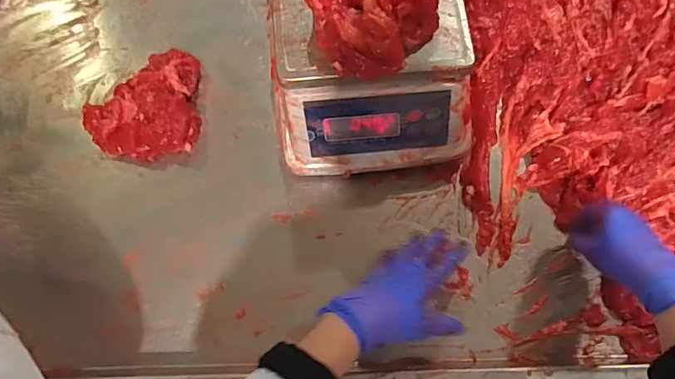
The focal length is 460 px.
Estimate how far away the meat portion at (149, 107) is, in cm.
59.1
